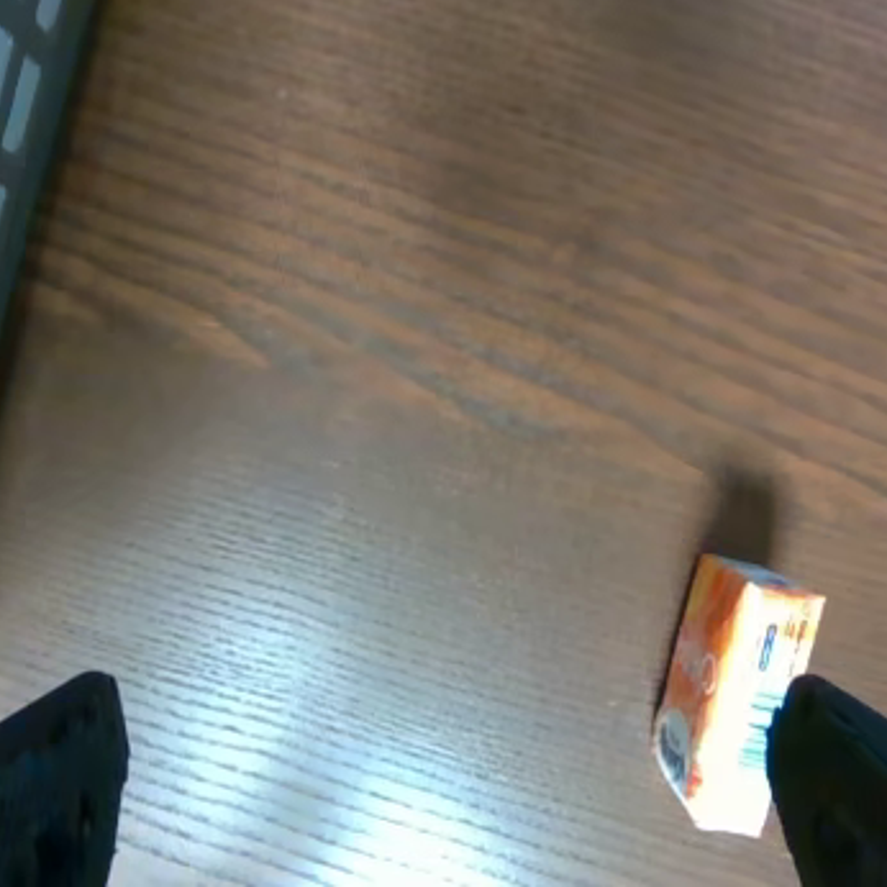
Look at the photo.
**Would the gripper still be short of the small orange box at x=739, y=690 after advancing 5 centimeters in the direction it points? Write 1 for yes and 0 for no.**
1

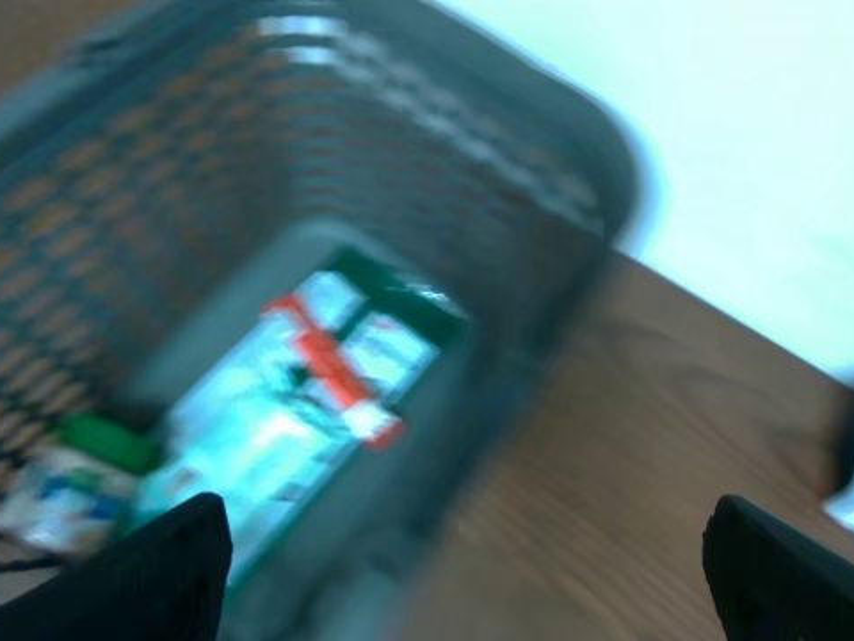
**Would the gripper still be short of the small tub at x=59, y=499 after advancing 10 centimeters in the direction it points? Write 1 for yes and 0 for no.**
1

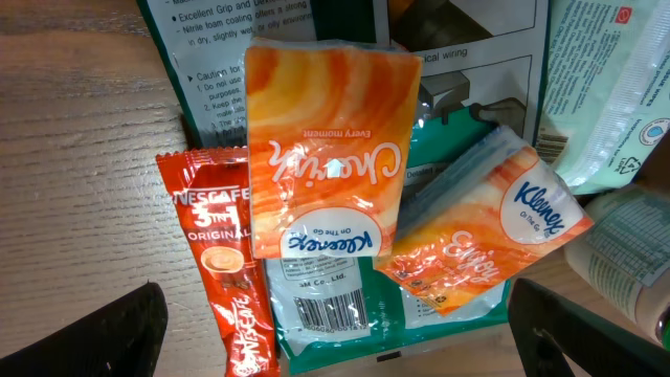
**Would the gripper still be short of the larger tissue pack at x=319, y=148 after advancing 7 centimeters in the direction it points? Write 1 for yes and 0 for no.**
0

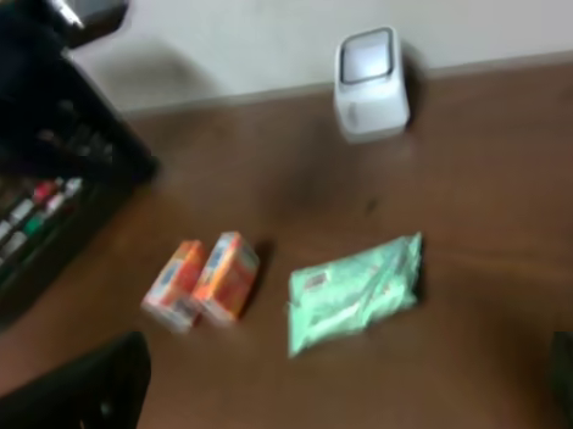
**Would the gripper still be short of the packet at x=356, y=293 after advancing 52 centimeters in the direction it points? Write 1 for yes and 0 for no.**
0

